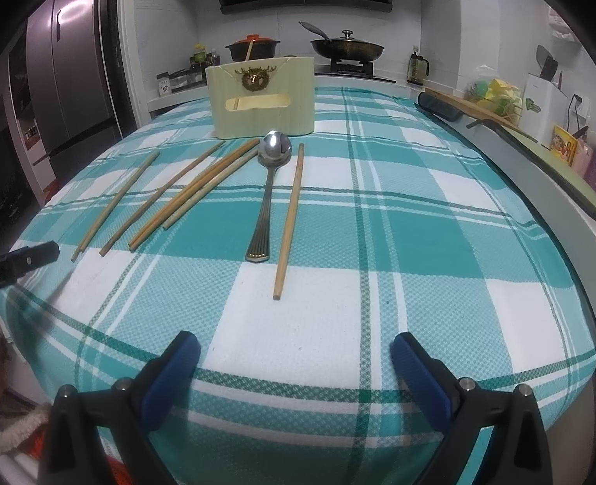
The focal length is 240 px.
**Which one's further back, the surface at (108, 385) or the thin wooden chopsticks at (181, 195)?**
The thin wooden chopsticks at (181, 195).

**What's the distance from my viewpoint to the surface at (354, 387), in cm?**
About 9.2 centimeters.

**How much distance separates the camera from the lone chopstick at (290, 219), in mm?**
About 184 millimeters.

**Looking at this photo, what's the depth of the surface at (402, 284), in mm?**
About 137 millimeters.

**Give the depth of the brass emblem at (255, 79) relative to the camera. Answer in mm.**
About 274 millimeters.

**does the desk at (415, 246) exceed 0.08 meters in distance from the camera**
Yes.

